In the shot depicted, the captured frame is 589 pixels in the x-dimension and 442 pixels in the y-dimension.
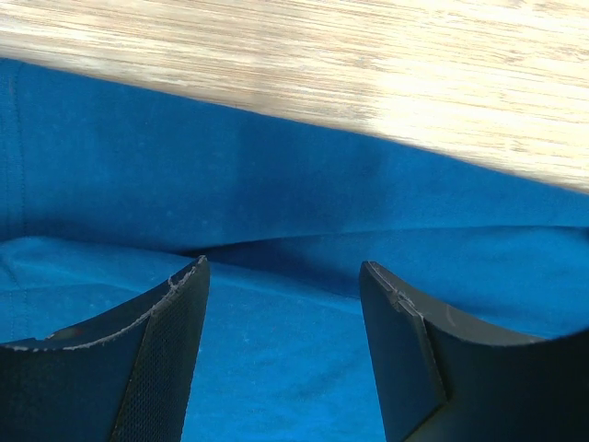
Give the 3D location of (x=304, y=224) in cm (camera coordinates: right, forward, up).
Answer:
(0.4, 18.2, -0.1)

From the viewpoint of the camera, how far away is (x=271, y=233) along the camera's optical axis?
0.595 feet

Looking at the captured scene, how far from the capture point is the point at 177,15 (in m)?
0.149

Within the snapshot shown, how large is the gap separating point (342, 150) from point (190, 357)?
0.364ft

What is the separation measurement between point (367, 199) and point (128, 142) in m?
0.115

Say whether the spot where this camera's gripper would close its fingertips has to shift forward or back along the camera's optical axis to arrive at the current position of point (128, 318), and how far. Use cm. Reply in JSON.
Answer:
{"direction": "back", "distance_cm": 6.4}

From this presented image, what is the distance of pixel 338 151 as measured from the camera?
17.2 centimetres

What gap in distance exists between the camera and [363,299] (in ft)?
0.473

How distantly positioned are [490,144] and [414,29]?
68 millimetres

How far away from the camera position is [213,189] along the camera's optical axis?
171 millimetres

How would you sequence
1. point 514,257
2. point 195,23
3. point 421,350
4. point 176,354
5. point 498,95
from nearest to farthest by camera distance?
point 421,350, point 176,354, point 195,23, point 498,95, point 514,257

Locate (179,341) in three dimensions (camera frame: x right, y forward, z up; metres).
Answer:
(-0.035, 0.107, -0.035)

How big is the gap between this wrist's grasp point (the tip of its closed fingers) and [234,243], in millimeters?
43

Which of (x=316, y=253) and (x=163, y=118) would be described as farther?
(x=316, y=253)

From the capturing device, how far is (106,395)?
6.4cm

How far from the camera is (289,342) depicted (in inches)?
8.18

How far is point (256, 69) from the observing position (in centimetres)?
15.9

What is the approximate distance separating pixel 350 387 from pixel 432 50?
193mm

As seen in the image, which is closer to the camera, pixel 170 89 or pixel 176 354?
pixel 176 354

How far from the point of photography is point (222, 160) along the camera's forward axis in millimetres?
168

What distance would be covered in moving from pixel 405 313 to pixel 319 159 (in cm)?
9.7

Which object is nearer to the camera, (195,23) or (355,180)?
(195,23)

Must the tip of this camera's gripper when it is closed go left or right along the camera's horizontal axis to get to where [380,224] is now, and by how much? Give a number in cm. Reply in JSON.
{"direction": "right", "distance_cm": 4.7}

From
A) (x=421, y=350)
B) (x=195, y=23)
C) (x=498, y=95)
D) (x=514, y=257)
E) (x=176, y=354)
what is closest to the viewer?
(x=421, y=350)

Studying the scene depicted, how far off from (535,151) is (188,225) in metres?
0.180

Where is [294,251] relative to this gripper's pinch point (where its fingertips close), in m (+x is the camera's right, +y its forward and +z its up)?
(0.003, 0.038, 0.003)

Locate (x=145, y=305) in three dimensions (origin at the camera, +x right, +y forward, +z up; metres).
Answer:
(-0.039, 0.094, -0.022)
